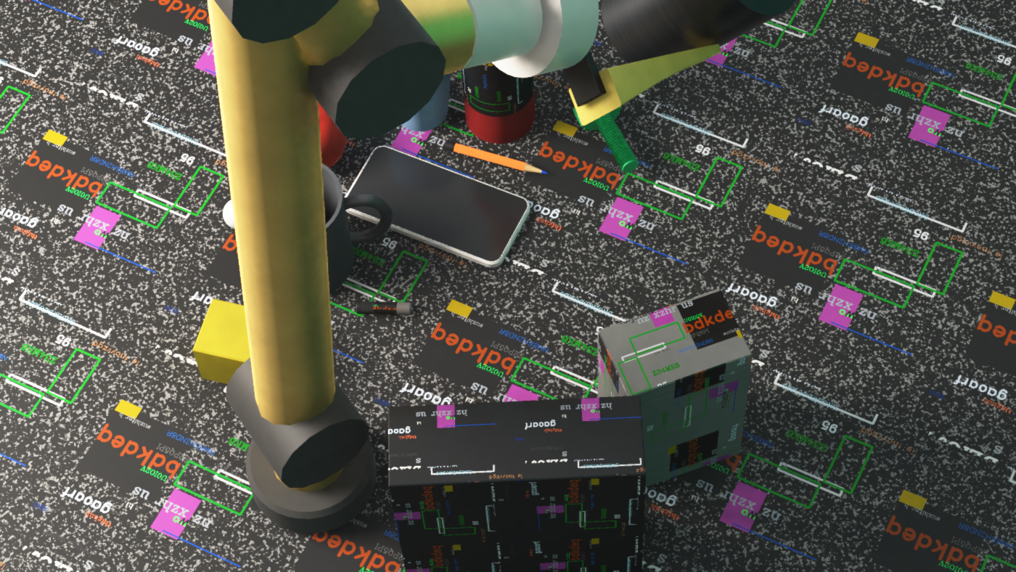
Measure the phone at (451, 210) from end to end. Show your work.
Real size ≈ 14.7 cm
Edge pixels: (358, 175), (516, 236)
Size in pixels = sqrt((516 - 358)^2 + (236 - 175)^2) = 169 px
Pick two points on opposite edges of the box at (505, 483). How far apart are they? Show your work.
Real size ≈ 17.5 cm
Edge pixels: (389, 483), (645, 483)
Size in pixels = 645 - 389 = 256 px
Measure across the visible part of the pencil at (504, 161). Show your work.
Real size ≈ 9.1 cm
Edge pixels: (444, 144), (546, 173)
Size in pixels = sqrt((546 - 444)^2 + (173 - 144)^2) = 106 px
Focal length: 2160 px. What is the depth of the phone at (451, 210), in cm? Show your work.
Depth = focal length * real size / size in pixels = 2160 * 14.7 / 169 = 187.9 cm
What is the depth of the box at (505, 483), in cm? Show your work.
Depth = focal length * real size / size in pixels = 2160 * 17.5 / 256 = 147.7 cm
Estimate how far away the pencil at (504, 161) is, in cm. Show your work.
Depth = focal length * real size / size in pixels = 2160 * 9.1 / 106 = 185.4 cm
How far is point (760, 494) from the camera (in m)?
1.67
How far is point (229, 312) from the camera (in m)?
1.71
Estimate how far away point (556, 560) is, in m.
1.59
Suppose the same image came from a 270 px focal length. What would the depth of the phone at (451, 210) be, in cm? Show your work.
Depth = focal length * real size / size in pixels = 270 * 14.7 / 169 = 23.5 cm
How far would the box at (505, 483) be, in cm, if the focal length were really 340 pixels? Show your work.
Depth = focal length * real size / size in pixels = 340 * 17.5 / 256 = 23.2 cm
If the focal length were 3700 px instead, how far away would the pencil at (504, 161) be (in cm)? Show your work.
Depth = focal length * real size / size in pixels = 3700 * 9.1 / 106 = 317.6 cm
